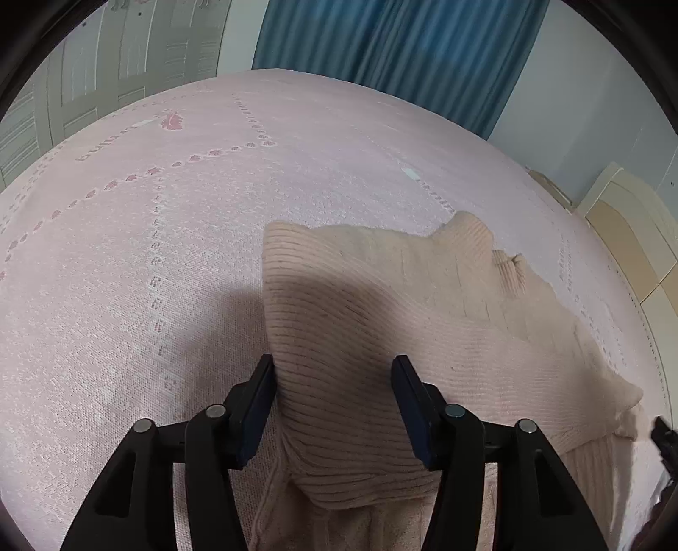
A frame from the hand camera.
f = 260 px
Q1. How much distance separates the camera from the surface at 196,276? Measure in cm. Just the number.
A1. 14.5

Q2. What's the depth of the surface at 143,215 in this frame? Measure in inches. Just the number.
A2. 6.4

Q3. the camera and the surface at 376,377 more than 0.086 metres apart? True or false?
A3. True

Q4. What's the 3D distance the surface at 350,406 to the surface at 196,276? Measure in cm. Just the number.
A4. 11.6

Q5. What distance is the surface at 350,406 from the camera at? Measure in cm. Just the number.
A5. 10.4

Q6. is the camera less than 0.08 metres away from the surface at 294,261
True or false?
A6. False

